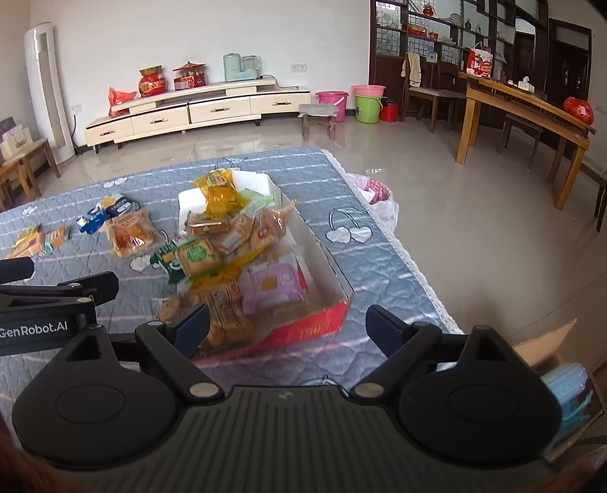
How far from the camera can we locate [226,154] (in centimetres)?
203.0

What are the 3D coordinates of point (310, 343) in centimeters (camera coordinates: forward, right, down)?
(24.3, 1.9, 9.5)

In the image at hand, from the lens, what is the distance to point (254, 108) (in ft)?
7.917

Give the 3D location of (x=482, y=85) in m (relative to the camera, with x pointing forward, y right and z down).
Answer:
(1.469, 1.416, -1.126)

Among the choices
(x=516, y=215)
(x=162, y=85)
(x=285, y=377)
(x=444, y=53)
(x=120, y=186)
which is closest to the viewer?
(x=285, y=377)

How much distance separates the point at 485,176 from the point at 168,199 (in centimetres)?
212.4

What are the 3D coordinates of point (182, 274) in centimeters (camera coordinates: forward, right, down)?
(29.6, -11.9, 4.0)

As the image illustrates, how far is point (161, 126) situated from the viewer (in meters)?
2.310

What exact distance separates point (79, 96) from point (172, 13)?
131.2 cm

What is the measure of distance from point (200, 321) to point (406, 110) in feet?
10.474

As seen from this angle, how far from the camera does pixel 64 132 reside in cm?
211.7

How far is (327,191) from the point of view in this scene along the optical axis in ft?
1.582

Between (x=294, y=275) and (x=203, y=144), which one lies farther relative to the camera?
(x=203, y=144)

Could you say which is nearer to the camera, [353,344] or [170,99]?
[353,344]

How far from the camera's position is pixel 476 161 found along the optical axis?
75.61 inches

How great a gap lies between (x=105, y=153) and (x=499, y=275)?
128.24 inches

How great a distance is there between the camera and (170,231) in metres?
0.406

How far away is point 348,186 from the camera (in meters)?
0.498

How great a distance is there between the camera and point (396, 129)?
2.443m

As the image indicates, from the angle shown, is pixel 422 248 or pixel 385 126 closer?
pixel 422 248

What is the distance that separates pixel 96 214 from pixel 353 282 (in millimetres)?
432

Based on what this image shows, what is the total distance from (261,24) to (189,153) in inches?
58.51

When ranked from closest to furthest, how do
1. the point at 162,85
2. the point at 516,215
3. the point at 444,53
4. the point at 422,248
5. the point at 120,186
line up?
the point at 120,186
the point at 422,248
the point at 516,215
the point at 162,85
the point at 444,53
